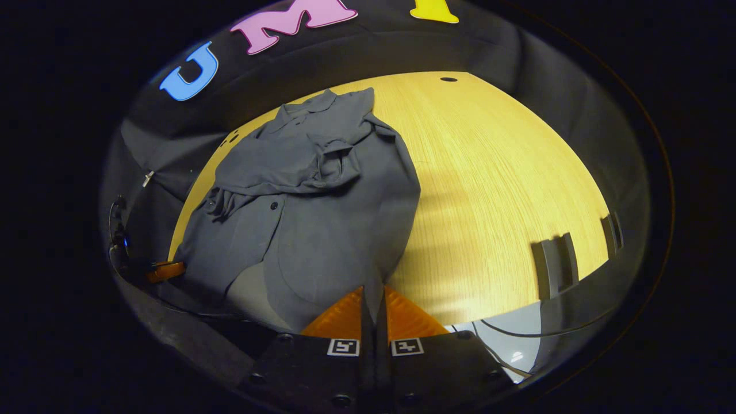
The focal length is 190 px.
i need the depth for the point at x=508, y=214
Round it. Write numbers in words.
Seventeen centimetres.
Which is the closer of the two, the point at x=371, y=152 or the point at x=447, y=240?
The point at x=447, y=240.
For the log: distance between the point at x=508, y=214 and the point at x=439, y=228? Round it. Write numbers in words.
Nine centimetres.
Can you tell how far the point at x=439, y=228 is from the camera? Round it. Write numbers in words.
Nineteen centimetres.
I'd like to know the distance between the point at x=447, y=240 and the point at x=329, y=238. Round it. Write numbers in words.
Twelve centimetres.
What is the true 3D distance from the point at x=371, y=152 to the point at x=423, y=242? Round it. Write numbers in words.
Fourteen centimetres.
